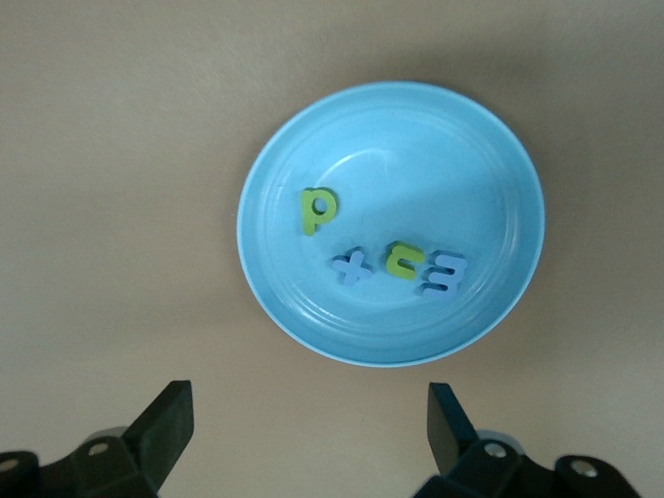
[INFO] jaw tips to the blue plate at (x=312, y=125) forward along the gripper's pointing direction (cm): 9.7
[INFO] Hand cam up/down from the gripper axis for the blue plate at (x=312, y=125): up
